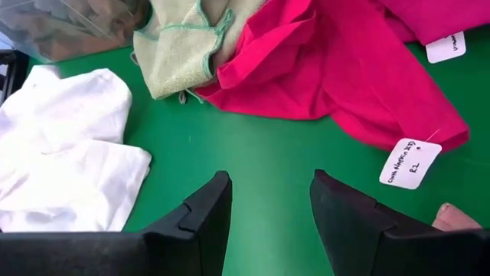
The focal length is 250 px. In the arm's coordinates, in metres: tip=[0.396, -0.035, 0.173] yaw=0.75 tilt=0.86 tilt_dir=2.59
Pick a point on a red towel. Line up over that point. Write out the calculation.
Red towel: pixel (352, 69)
Where the gripper would land: (306, 230)
Error right in the image: about 0.067 m
Error up in the image: about 0.148 m
Image right, in the arm's axes = (cos(yaw), sin(yaw)) = (cos(0.75), sin(0.75)) = (0.732, 0.682)
Image up, in the arm's axes = (-sin(yaw), cos(yaw)) = (-0.682, 0.732)
Move = error right * image right + error up * image up = 0.067 * (0.732, 0.682) + 0.148 * (-0.682, 0.732) = (-0.052, 0.154) m
Target = tip + move = (0.396, -0.035) + (-0.052, 0.154) = (0.344, 0.119) m
Distance to move = sqrt((-0.052)^2 + 0.154^2) = 0.163 m
Lined up to begin with (within 0.02 m)? 0.163 >= 0.02, so no
